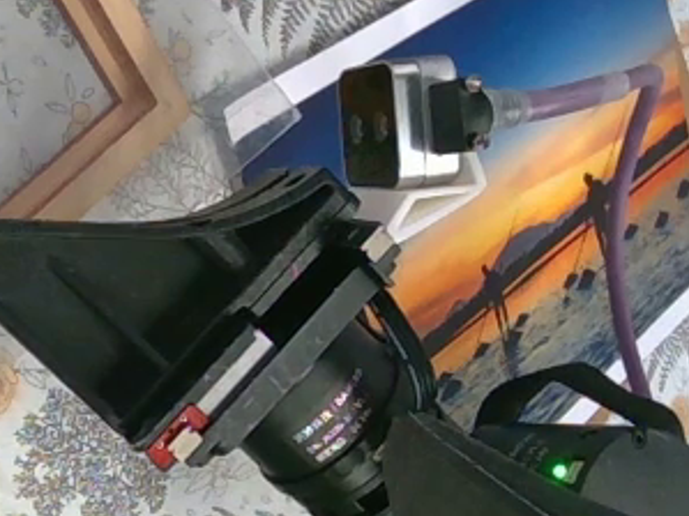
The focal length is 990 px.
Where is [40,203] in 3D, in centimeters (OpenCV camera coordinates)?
(-12.2, -2.2, 38.4)

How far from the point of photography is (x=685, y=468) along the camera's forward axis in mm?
288

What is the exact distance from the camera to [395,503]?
0.490 ft

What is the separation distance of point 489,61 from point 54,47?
11.09 inches

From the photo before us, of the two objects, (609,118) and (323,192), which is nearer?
(323,192)

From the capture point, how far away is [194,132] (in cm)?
44.7

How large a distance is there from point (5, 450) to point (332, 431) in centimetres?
15.4

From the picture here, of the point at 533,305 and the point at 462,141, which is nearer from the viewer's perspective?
the point at 462,141

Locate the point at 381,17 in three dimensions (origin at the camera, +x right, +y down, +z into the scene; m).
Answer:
(0.016, -0.124, 0.533)

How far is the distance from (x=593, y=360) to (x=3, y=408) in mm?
429

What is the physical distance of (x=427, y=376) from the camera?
32.7cm

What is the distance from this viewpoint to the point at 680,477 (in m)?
0.287

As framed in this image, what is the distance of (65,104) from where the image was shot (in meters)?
0.395

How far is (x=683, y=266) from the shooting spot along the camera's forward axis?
771mm

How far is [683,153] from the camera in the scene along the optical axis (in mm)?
761

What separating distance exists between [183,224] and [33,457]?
0.155 meters

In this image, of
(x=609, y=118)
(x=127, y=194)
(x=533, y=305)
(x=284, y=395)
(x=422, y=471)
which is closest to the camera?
(x=422, y=471)

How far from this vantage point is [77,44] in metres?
0.397

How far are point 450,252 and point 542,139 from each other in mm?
106

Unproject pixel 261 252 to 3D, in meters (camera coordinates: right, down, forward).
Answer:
(-0.026, -0.002, 0.300)

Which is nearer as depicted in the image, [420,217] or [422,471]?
[422,471]

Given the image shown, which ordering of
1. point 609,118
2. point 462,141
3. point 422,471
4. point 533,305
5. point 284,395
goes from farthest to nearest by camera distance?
point 609,118
point 533,305
point 462,141
point 284,395
point 422,471

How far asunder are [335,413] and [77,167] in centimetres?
16.5
